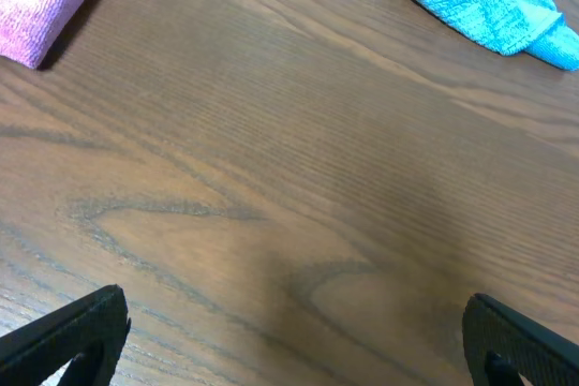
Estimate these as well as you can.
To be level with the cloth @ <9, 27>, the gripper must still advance 184 mm.
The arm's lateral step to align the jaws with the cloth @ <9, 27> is 192 mm to the left.
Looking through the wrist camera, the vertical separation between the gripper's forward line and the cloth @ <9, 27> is 75 mm up.
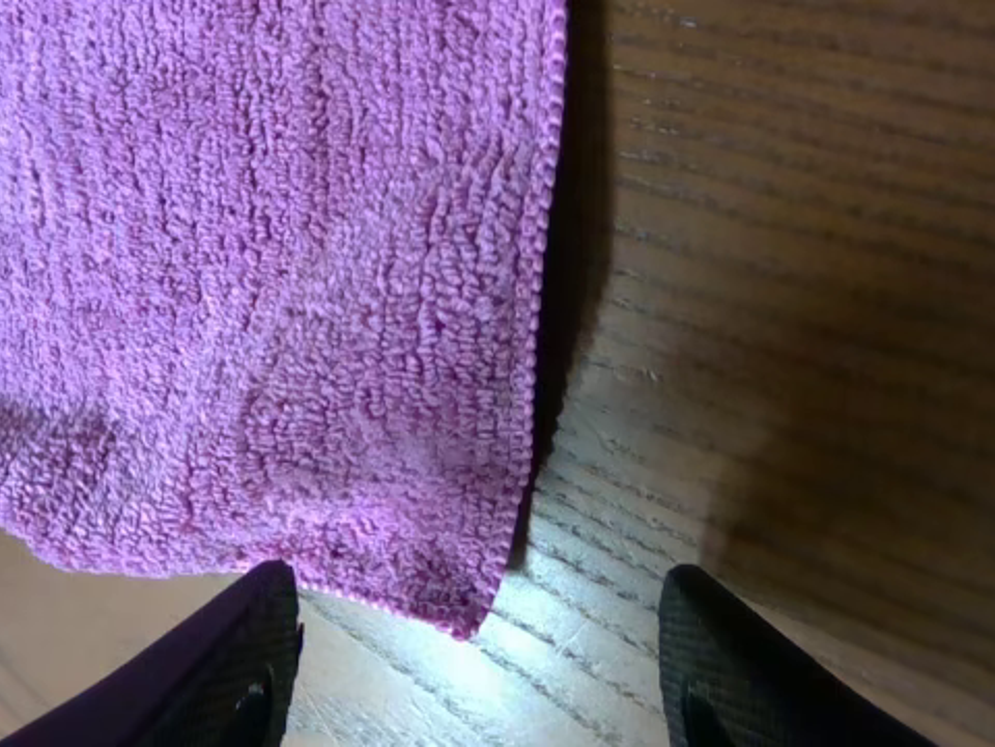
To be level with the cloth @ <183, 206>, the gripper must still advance 56 mm.
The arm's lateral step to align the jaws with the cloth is 55 mm to the left.
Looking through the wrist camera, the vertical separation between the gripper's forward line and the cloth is 47 mm up.
